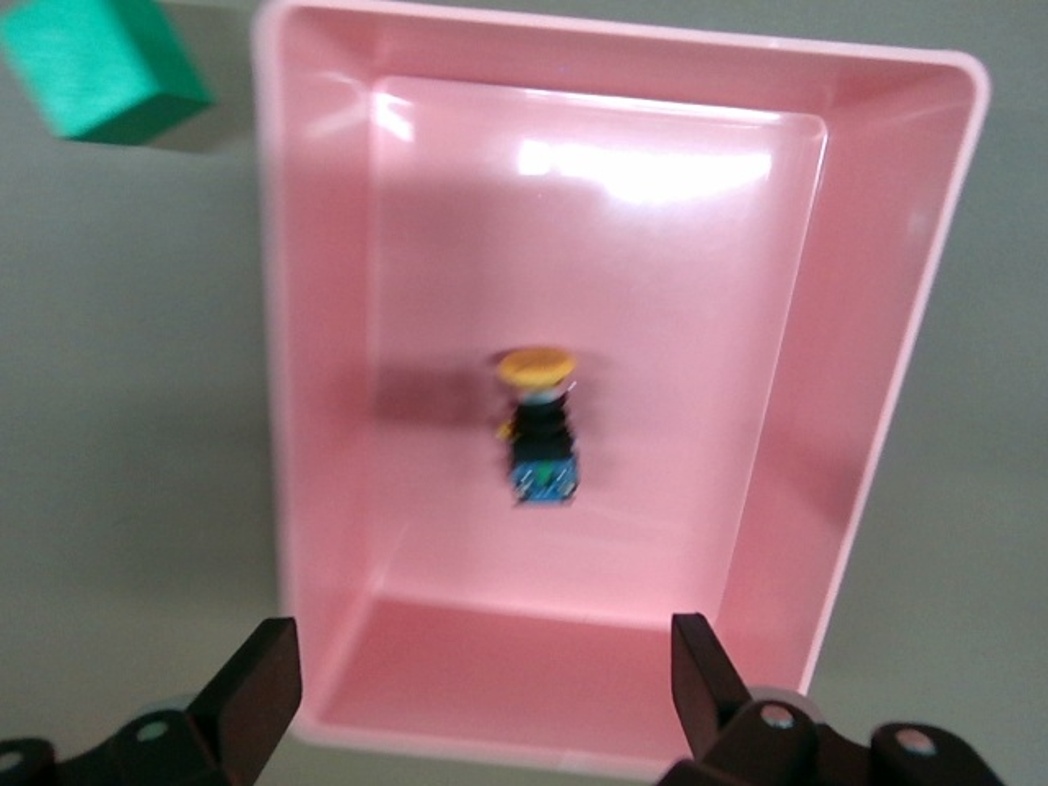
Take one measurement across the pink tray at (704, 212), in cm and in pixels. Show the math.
True size ≈ 24.0 cm
Opposite edges: (272, 367), (886, 422)
Size in pixels = √((886 - 272)² + (422 - 367)²) = 616 px
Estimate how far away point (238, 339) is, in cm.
34.8
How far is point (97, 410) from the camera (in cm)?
36.7
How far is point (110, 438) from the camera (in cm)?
37.2
